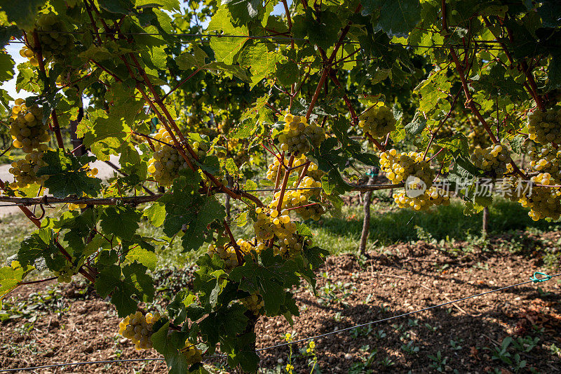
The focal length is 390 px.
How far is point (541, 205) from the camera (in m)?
0.991
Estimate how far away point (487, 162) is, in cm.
86.3
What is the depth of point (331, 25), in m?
0.649
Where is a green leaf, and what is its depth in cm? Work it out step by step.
Location: (189, 211)
Edge pixels: (187, 170), (195, 248)
Size in the image = sqrt((195 - 187)^2 + (248 - 170)^2) = 78 px
True size: about 13.0 cm
Depth = focal length * true size / size in the image = 390 * 13.0 / 78 = 65.0 cm
